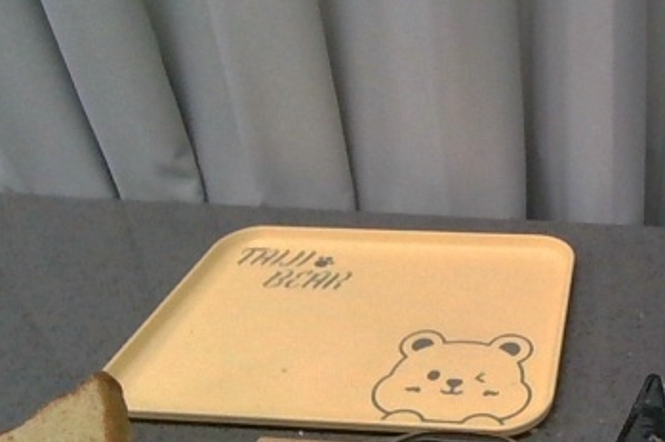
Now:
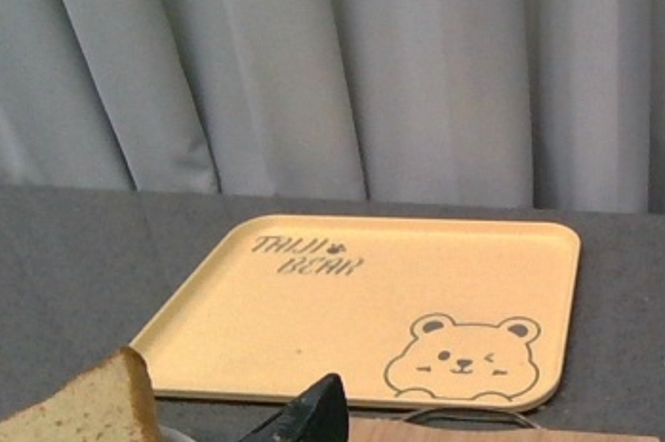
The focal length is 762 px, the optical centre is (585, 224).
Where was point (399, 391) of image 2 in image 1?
[387, 413]
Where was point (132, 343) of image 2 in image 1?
[110, 364]
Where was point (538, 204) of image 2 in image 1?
[531, 215]
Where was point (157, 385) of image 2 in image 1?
[136, 408]
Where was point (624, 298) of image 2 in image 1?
[618, 314]
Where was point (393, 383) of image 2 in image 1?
[381, 405]
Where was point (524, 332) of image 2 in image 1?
[516, 350]
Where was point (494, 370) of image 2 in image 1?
[485, 391]
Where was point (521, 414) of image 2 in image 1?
[512, 438]
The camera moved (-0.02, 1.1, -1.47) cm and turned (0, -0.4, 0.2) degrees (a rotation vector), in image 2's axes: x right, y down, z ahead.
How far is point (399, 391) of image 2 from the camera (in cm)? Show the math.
In image 1: (387, 413)
Lens distortion: small
With the camera's turn undone = (387, 413) rotated by (0, 0.4, -0.2) degrees = (393, 413)
Shift in y = 413 - 391 = 22 px
Pixels from centre = 413 - 224 = 189 px
Depth = (focal length * move down - pixels from centre * move ahead) / shift = (762 * 1.1 - 189 * (-1.47)) / 22 = (838.2 - (-277.83)) / 22 = 1116.03 / 22 = 50.7 cm
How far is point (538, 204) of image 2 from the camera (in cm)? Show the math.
In image 1: (531, 215)
Lens distortion: small
With the camera's turn undone = (531, 215) rotated by (0, 0.4, -0.2) degrees = (536, 215)
Shift in y = 215 - 204 = 11 px
Pixels from centre = 215 - 224 = -9 px
Depth = (focal length * move down - pixels from centre * move ahead) / shift = (762 * 1.1 - (-9) * (-1.47)) / 11 = (838.2 - 13.23) / 11 = 824.97 / 11 = 75.0 cm
